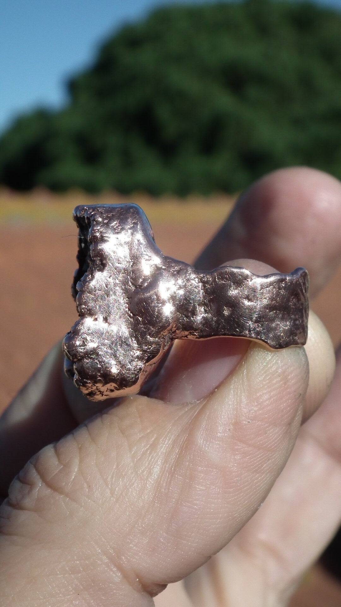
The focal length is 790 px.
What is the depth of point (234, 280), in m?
0.092
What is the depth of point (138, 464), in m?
0.089
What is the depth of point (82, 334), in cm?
9.1
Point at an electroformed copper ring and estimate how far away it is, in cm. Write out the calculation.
Position in the image: (163, 302)
Edge pixels: (76, 300), (307, 308)
Size in pixels = √((307 - 76)² + (308 - 300)²) = 231 px
Actual size ≈ 2.7 cm
Distance from the camera = focal length · actual size / size in pixels = 790 · 2.7 / 231 = 9.2 cm
